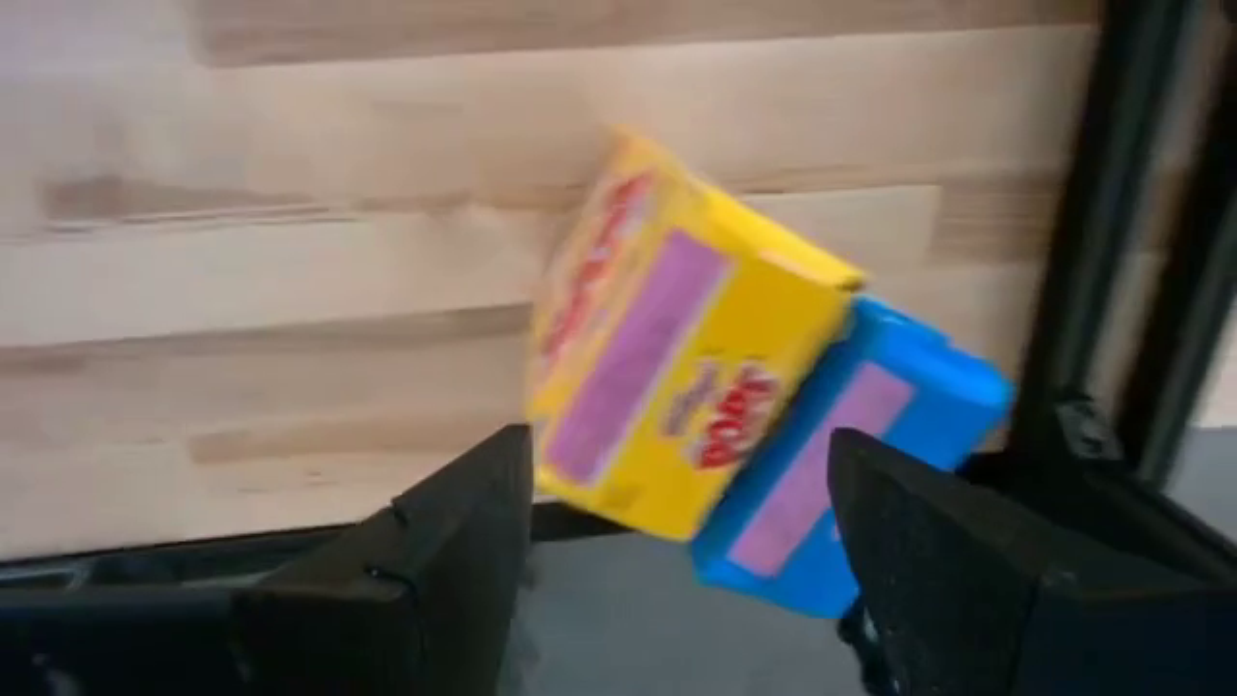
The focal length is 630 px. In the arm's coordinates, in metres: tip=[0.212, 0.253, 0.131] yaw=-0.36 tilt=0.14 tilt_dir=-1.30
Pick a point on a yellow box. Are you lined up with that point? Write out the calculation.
Yellow box: at (675, 368)
Going straight down, the gripper lands at: (671, 382)
Offset right in the image: about 0.001 m
Offset up in the image: about 0.004 m
Image right, in the arm's axes = (cos(yaw), sin(yaw)) = (cos(-0.36), sin(-0.36)) = (0.936, -0.352)
Image up, in the arm's axes = (-sin(yaw), cos(yaw)) = (0.352, 0.936)
Move = offset right * image right + offset up * image up = 0.001 * (0.936, -0.352) + 0.004 * (0.352, 0.936) = (0.002, 0.003) m
New position = tip + move = (0.212, 0.253) + (0.002, 0.003) = (0.214, 0.256) m
Length of the move = sqrt(0.002^2 + 0.003^2) = 0.004 m
Lined up (within 0.02 m)? 0.004 < 0.02, so yes
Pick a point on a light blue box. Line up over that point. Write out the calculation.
Light blue box: at (924, 410)
Going straight down, the gripper lands at: (671, 382)
Offset right in the image: about 0.054 m
Offset up in the image: about -0.006 m
Image right, in the arm's axes = (cos(yaw), sin(yaw)) = (cos(-0.36), sin(-0.36)) = (0.936, -0.352)
Image up, in the arm's axes = (-sin(yaw), cos(yaw)) = (0.352, 0.936)
Move = offset right * image right + offset up * image up = 0.054 * (0.936, -0.352) + (-0.006) * (0.352, 0.936) = (0.048, -0.025) m
New position = tip + move = (0.212, 0.253) + (0.048, -0.025) = (0.260, 0.228) m
Length of the move = sqrt(0.048^2 + (-0.025)^2) = 0.054 m
Lined up already (within 0.02 m)? 0.054 >= 0.02, so no
